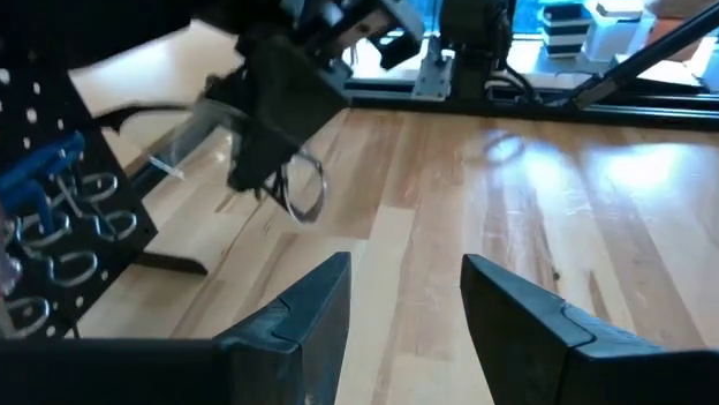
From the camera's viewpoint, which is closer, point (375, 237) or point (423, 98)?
point (375, 237)

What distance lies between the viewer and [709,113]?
1.607 feet

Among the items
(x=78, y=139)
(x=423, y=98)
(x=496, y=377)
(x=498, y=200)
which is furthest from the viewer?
(x=423, y=98)

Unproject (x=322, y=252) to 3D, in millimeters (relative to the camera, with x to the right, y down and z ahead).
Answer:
(-36, 47, 355)

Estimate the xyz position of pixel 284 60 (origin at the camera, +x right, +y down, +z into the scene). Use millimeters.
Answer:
(-41, -77, 203)

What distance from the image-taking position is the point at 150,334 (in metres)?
0.295

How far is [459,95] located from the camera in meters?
0.545

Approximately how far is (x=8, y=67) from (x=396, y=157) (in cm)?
35.8

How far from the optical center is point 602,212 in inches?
14.85

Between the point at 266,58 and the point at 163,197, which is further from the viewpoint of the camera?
the point at 163,197

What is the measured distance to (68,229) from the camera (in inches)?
9.83

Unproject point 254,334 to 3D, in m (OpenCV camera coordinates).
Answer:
(-0.017, 0.022, 0.061)

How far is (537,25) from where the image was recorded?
2727 mm

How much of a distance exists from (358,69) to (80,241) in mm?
515

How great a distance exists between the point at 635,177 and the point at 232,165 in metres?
0.440

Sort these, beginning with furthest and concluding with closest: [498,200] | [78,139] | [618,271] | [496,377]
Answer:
[498,200]
[618,271]
[78,139]
[496,377]

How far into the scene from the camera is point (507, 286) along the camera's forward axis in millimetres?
79

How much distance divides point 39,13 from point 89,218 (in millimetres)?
150

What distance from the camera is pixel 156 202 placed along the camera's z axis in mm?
427

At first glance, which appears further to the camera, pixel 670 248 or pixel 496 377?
pixel 670 248

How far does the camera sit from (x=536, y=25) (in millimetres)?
2731

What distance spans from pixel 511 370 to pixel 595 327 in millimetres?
20

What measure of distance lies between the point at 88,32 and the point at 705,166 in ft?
1.941
